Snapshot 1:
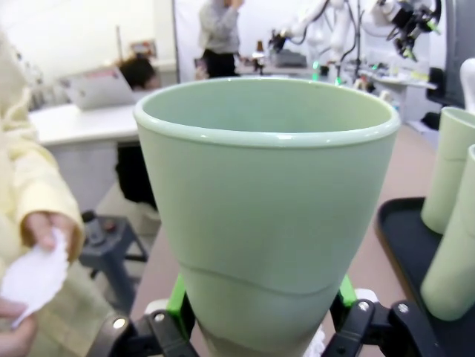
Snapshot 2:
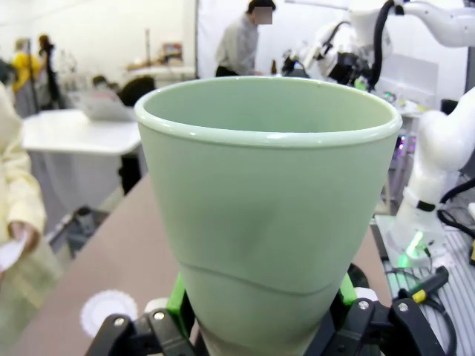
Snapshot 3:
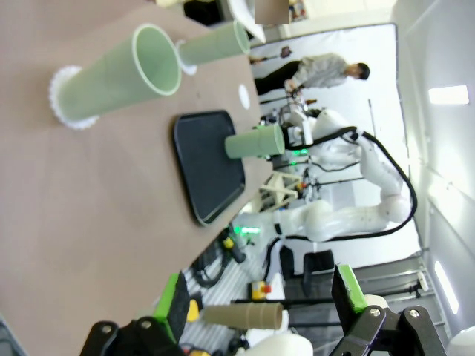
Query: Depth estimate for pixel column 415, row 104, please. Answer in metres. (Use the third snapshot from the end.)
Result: 2.26m
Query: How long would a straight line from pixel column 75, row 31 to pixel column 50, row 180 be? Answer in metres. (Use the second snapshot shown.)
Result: 4.33m
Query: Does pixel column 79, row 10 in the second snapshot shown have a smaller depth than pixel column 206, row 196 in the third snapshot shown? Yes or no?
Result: No
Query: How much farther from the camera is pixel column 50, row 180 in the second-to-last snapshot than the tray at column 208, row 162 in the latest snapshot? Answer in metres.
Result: 0.63m
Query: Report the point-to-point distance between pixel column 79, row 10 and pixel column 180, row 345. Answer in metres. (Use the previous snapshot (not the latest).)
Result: 5.70m
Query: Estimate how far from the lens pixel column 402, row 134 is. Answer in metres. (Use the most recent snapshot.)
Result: 3.08m
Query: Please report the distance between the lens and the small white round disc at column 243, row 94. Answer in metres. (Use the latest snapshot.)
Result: 1.02m
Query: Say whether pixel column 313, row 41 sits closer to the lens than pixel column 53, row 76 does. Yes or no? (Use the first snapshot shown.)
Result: Yes
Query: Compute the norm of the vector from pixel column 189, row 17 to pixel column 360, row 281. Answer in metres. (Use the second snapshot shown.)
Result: 4.03m
